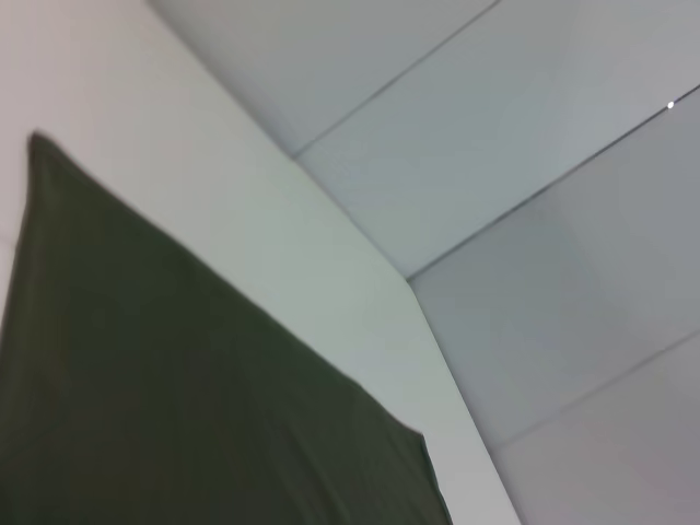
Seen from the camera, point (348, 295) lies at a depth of 875 mm.
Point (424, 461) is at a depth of 742 mm.
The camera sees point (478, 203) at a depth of 1231 mm.
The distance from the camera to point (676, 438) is 922 mm.
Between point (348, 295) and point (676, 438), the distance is 493 mm.
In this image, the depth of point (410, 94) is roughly 1043 mm.
